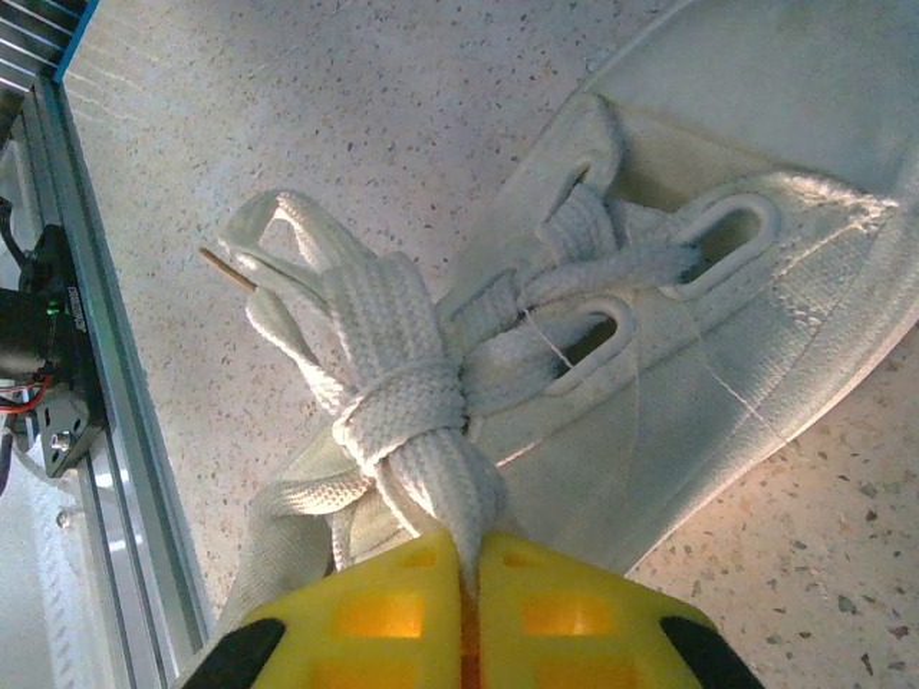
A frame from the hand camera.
[request] If I exchange the positions of the rail located at x=118, y=345 and the shoe located at x=761, y=302, which way does the rail located at x=118, y=345 travel in this photo, left or right?
[reply] right
[request] If the knot located at x=405, y=404 were put where the rail located at x=118, y=345 is and the rail located at x=118, y=345 where the knot located at x=405, y=404 is, would the rail located at x=118, y=345 be moving away from the camera?
[reply] no
[request] If the gripper needs to reach the shoe located at x=761, y=302, does it go left or right from the camera's viewpoint?
[reply] right
[request] Which would a lidar pulse from the camera bounce back from later: the shoe located at x=761, y=302 or the rail located at x=118, y=345?
[reply] the rail
[request] Going straight to the rail located at x=118, y=345 from the knot located at x=405, y=404, does the wrist move toward the image's left or right side?
[reply] left
